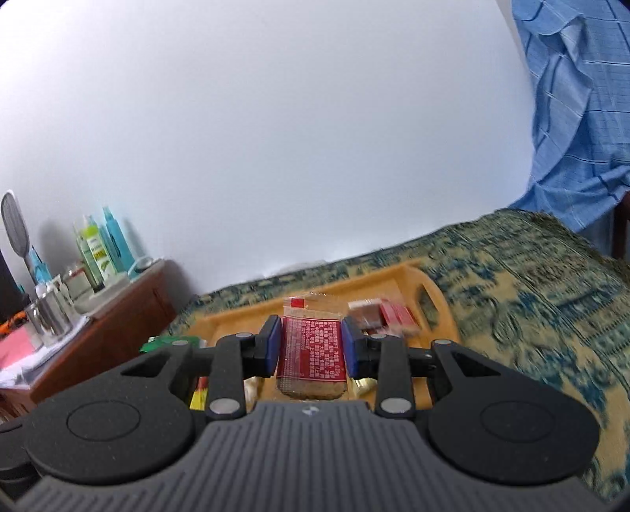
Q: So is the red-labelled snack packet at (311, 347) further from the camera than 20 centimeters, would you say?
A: No.
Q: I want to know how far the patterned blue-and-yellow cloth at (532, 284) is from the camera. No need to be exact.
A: 0.29 meters.
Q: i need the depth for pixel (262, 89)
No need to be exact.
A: 0.57 meters.
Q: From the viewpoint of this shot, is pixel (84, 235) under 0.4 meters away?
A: No.
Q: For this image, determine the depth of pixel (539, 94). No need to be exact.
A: 0.43 meters.
